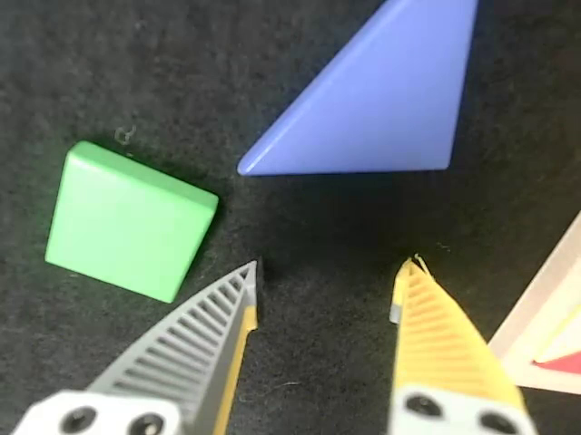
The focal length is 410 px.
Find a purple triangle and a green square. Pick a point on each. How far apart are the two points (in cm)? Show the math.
Purple triangle: at (381, 99), depth ≈ 8.5 cm
Green square: at (127, 218), depth ≈ 10.2 cm
Gap in the image plane ≈ 6.4 cm
Depth gap = 10.2 - 8.5 = 1.7 cm
Total distance = √(gap in the image plane² + depth gap²) = √(6.4² + 1.7²) = 6.6 cm
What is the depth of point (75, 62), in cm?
8.9
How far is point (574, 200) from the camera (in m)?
0.11
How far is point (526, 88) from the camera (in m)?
0.09
